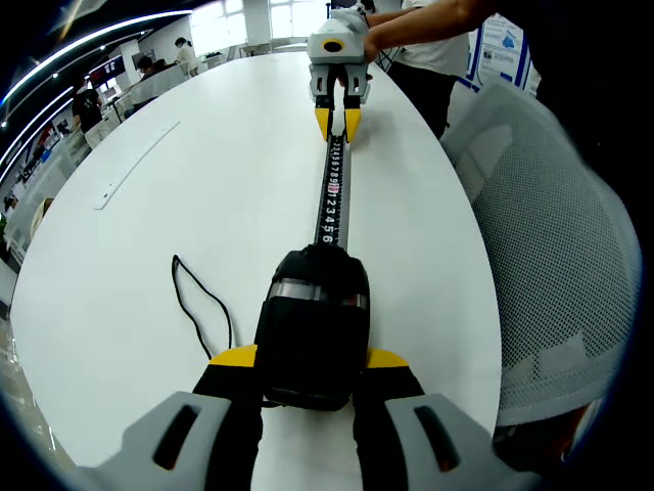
distance from camera to the surface at (470, 117) (centimeters): 26
range the tape measure case seen at (312, 316) to the surface at (282, 219) (centimeters): 14
range the surface at (259, 165) to the surface at (377, 167) (centimeters): 15
